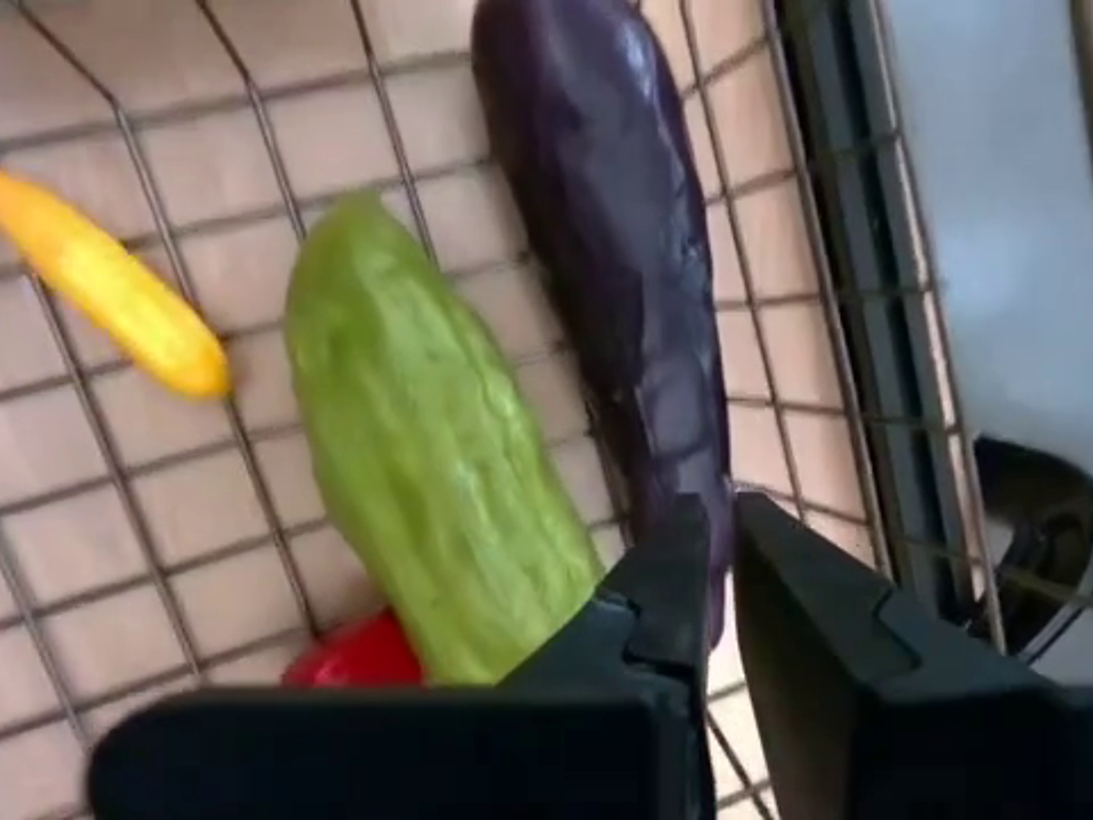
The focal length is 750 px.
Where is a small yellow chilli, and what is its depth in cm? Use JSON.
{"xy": [105, 288], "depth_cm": 15.8}
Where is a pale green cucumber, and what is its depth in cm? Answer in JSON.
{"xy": [422, 433], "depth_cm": 15.0}
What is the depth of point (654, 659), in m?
0.062
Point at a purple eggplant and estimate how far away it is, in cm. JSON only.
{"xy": [602, 228], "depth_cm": 16.2}
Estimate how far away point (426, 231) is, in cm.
18.9
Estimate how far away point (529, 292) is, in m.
0.197
